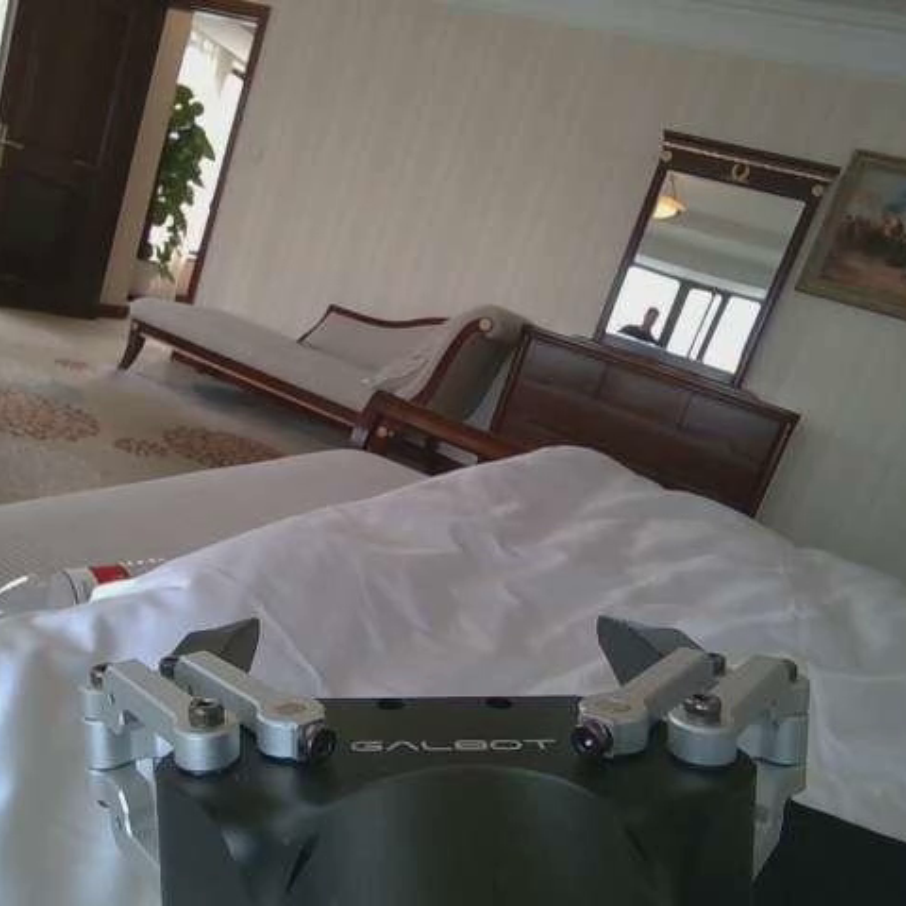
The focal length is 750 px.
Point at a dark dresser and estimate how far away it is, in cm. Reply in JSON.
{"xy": [699, 435], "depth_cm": 300.2}
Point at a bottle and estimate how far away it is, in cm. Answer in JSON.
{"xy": [70, 586], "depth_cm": 66.3}
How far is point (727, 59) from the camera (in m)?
3.259
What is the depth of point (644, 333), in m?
3.464
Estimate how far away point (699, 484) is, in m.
3.022
